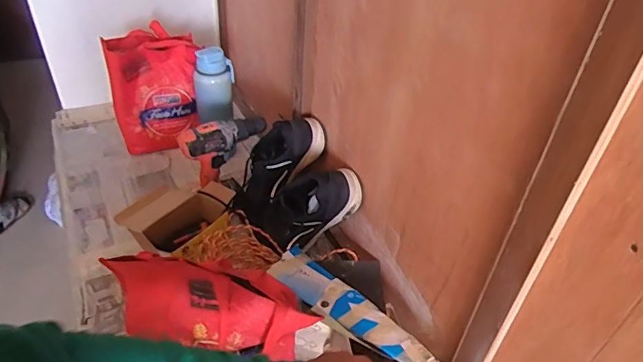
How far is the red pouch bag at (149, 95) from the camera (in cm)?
119.5
